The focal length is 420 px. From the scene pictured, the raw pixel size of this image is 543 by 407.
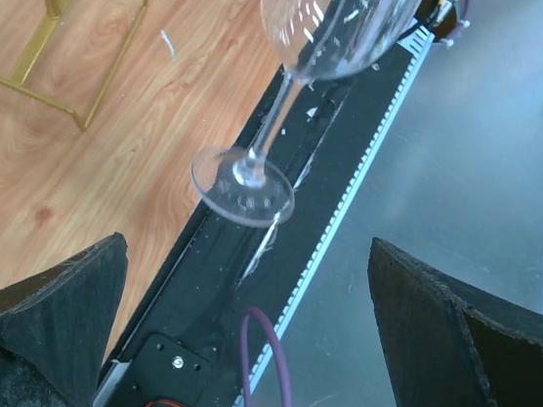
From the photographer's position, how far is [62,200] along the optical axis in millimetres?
375

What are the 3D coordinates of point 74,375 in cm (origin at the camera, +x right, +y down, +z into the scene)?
(-4.9, 4.3, 10.3)

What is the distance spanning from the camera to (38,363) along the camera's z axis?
0.277ft

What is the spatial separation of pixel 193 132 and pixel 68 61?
135mm

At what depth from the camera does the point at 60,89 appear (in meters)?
0.384

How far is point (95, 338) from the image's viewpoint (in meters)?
0.115

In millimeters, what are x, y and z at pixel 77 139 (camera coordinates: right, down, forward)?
(-182, -60, 385)

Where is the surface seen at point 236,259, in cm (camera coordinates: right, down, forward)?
(-3.5, 5.6, 42.7)

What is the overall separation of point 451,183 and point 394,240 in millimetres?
115

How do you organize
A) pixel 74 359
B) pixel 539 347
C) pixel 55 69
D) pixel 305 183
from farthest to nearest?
pixel 305 183 > pixel 55 69 > pixel 74 359 > pixel 539 347

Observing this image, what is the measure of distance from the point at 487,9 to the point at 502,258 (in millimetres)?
346

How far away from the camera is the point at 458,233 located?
0.532 meters

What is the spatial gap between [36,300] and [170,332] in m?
0.330

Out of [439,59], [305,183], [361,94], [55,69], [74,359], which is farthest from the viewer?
[439,59]

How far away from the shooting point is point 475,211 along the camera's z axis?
0.546m

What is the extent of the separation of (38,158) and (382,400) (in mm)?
431

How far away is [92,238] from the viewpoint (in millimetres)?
381

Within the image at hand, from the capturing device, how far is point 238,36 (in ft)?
1.497

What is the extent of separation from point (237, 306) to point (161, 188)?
0.139 m

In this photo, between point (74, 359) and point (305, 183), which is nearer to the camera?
point (74, 359)

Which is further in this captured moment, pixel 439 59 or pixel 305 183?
pixel 439 59

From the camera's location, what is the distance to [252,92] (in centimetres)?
45.5
